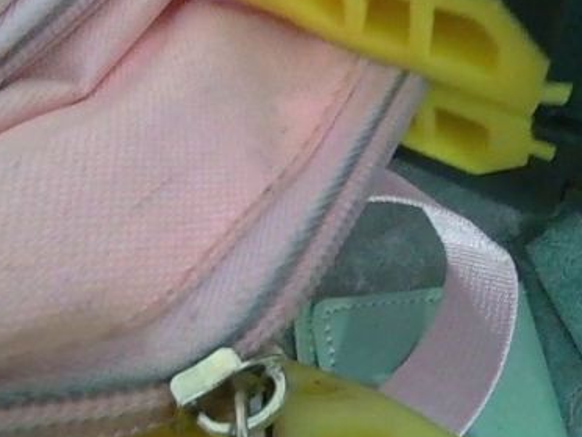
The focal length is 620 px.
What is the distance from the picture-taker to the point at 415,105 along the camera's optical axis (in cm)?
9.2

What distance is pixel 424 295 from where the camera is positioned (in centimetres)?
18.4

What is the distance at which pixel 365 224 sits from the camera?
202mm

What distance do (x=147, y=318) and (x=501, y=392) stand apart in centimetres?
14.3

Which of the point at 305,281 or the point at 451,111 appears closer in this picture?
the point at 305,281

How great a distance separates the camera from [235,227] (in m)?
0.069

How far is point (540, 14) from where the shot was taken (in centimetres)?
7.1

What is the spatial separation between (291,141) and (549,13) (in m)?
0.033

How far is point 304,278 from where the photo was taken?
0.240 feet

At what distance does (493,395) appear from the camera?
0.179 metres

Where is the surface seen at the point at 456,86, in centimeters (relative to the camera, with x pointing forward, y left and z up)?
(8.8, -2.3, 1.9)

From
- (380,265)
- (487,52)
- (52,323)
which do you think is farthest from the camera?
(380,265)

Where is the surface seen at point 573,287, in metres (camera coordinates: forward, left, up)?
(0.202, -0.089, -0.021)

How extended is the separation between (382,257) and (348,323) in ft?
0.106

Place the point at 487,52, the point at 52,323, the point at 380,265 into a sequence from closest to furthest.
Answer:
the point at 52,323, the point at 487,52, the point at 380,265

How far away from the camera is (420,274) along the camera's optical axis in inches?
7.98

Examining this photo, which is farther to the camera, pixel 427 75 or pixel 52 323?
pixel 427 75

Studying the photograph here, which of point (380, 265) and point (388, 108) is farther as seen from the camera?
point (380, 265)

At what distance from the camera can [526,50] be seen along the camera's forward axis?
0.251 feet

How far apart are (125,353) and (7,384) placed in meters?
0.012

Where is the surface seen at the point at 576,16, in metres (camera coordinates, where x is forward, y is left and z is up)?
(0.069, -0.032, 0.023)
